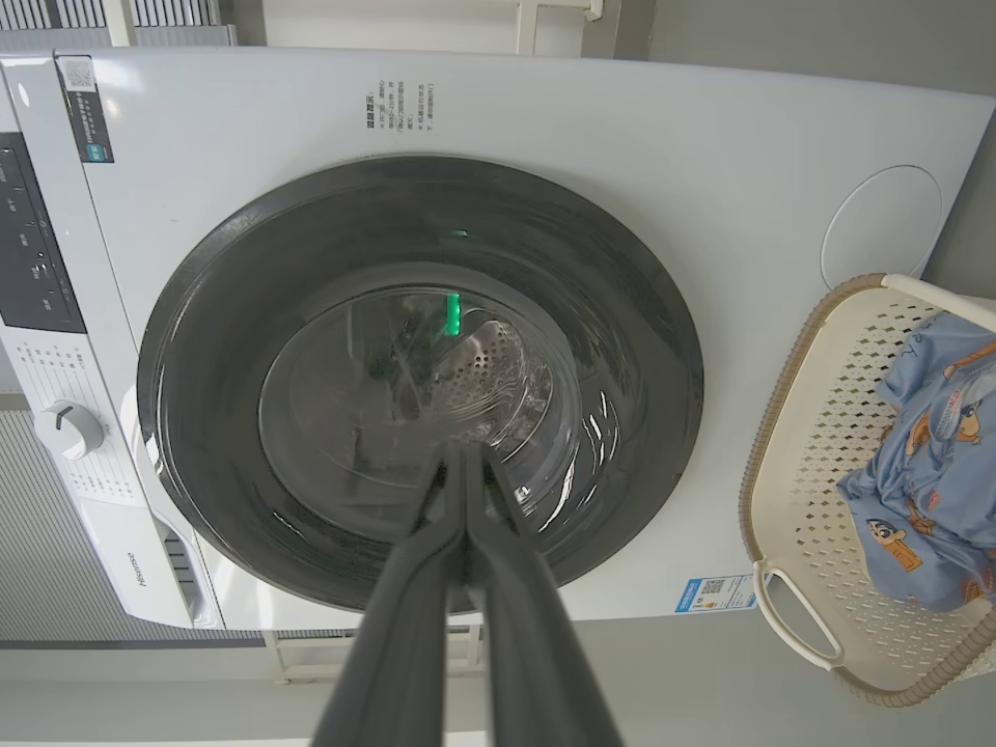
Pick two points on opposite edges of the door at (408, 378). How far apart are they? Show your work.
Actual size ≈ 43.3 cm
Endpoints: (139, 415), (696, 339)
Size in pixels = √((696 - 139)² + (415 - 339)²) = 562 px
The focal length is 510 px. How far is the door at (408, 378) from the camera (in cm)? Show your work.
Distance from the camera = focal length × actual size / size in pixels = 510 × 43.3 / 562 = 39.3 cm
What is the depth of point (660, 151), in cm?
35.1
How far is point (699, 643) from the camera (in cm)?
78.1
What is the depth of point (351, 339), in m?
0.453
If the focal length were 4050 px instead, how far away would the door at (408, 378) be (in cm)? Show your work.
Distance from the camera = focal length × actual size / size in pixels = 4050 × 43.3 / 562 = 312.0 cm
